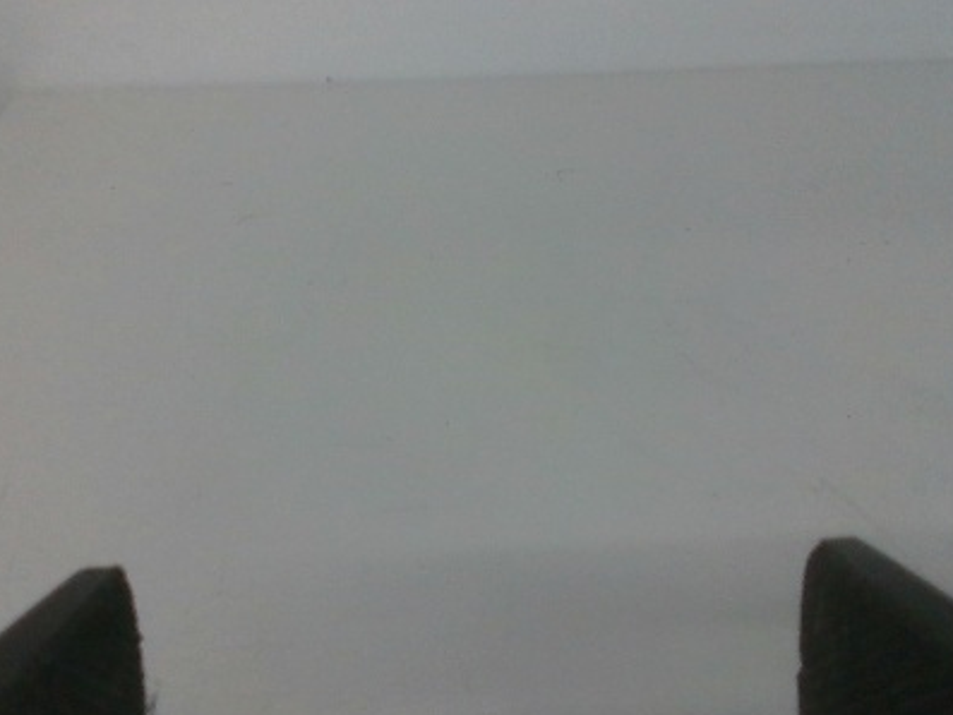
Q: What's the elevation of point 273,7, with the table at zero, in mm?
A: 46
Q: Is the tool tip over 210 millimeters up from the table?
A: No
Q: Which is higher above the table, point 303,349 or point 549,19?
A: point 549,19
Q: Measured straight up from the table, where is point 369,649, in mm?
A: 0
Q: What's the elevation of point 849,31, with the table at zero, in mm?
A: 20
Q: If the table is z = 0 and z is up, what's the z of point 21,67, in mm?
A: 16
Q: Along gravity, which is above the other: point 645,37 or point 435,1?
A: point 435,1
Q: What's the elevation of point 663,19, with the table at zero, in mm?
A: 31
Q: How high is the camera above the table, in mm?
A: 226
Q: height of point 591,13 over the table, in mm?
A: 36
